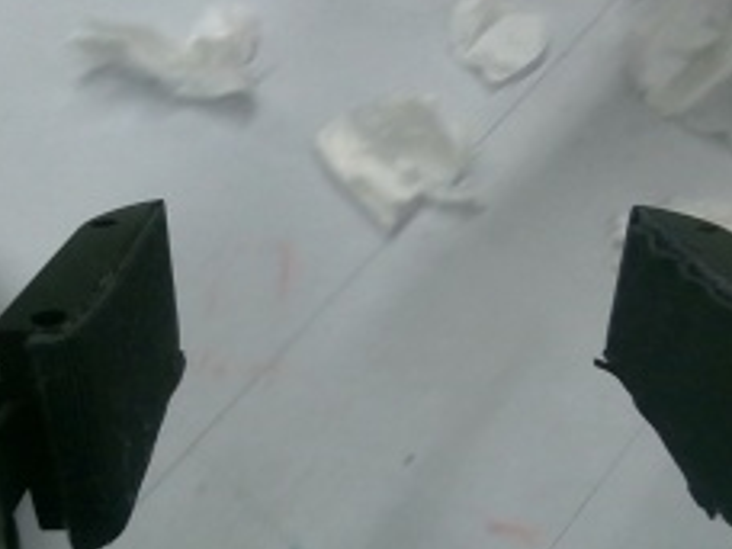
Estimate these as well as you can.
### Any idea how far point (123, 460) is from point (354, 200)? Measure in cm.
15.8

### How far away from the viewer does point (354, 200) sit? Measure in cm.
23.2

### Who is nearer to the camera, point (213, 255) or point (123, 460)?
point (123, 460)

### I'd like the distance from the camera to point (688, 431). Measure in cm.
9.2

### does point (75, 463) sit closer to the lens than point (521, 329) does
yes

